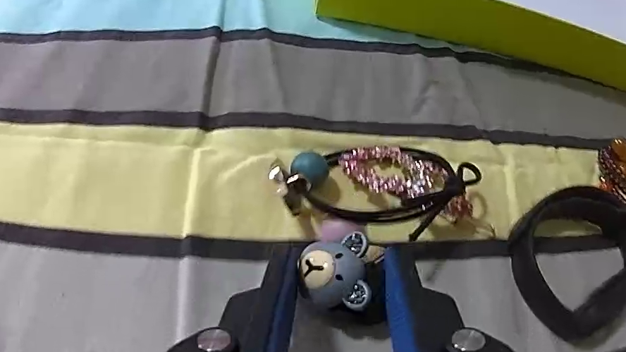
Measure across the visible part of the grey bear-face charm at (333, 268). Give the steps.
Actual size ≈ 1.8 cm
Endpoints: (332, 241), (336, 304)
Size in pixels = √((336 − 332)² + (304 − 241)²) = 63 px
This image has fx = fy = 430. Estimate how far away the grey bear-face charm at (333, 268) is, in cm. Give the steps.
Depth = focal length × actual size / size in pixels = 430 × 1.8 / 63 = 12.3 cm
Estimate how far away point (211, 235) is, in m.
0.135
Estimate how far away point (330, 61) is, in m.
0.193
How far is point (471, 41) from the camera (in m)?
0.210
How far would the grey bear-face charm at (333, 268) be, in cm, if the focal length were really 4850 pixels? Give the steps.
Depth = focal length × actual size / size in pixels = 4850 × 1.8 / 63 = 138.6 cm
